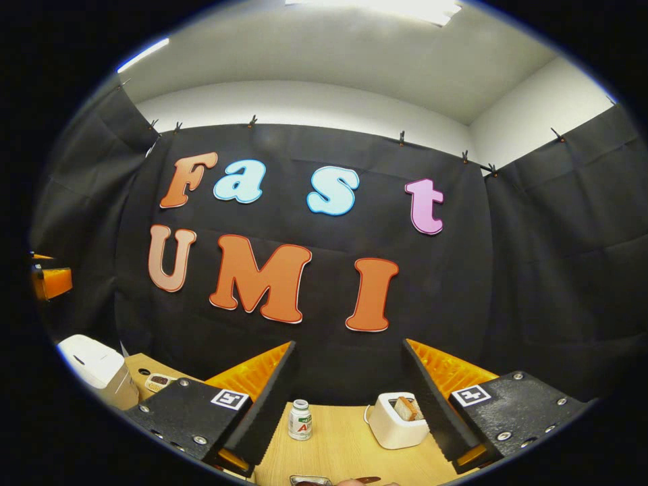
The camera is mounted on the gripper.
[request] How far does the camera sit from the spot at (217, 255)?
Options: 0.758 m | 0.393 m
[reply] 0.758 m
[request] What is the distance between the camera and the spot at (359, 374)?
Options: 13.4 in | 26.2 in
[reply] 26.2 in
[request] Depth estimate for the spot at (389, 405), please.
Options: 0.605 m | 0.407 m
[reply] 0.407 m
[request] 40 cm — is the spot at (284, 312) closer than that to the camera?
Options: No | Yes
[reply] No
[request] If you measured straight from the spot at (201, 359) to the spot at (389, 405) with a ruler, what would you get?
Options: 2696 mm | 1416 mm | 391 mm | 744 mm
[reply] 744 mm
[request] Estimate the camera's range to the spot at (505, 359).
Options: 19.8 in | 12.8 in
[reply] 19.8 in
